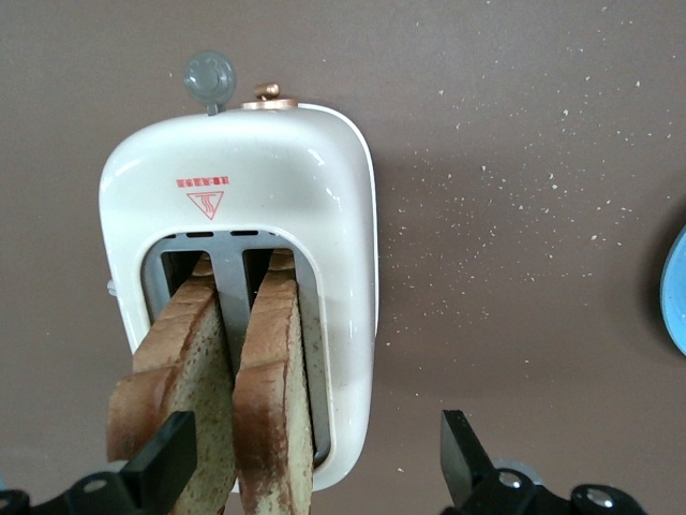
Q1. Required end-effector translation to the brown bread slice seen at (182, 374)?
[A] left 0.06 m, up 0.01 m and forward 0.01 m
[B] right 0.06 m, up 0.01 m and forward 0.01 m
A1. A

Q2. Q: in the end effector's frame, how should the end effector translate to align with the blue plate seen at (668, 299)?
[A] right 0.27 m and up 0.02 m
[B] left 0.27 m and up 0.02 m
A2. A

Q3. how far in front of the tool tip is the blue plate seen at (668, 299), along the approach
[A] 0.08 m
[B] 0.35 m
[C] 0.04 m
[D] 0.17 m
A3. D

